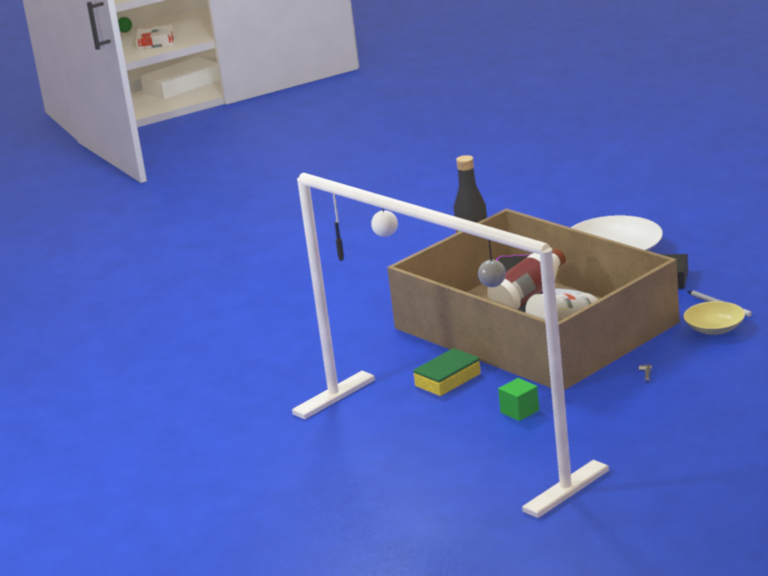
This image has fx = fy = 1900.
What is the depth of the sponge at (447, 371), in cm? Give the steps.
True span ~ 10.9 cm
Edge pixels: (418, 387), (475, 356)
Span in the image = sqrt((475 - 418)**2 + (387 - 356)**2) = 65 px
Depth = focal length * true span / span in the image = 1900 * 10.9 / 65 = 318.6 cm
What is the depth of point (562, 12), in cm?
490.6
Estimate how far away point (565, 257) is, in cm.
329.3
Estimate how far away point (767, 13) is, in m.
4.71
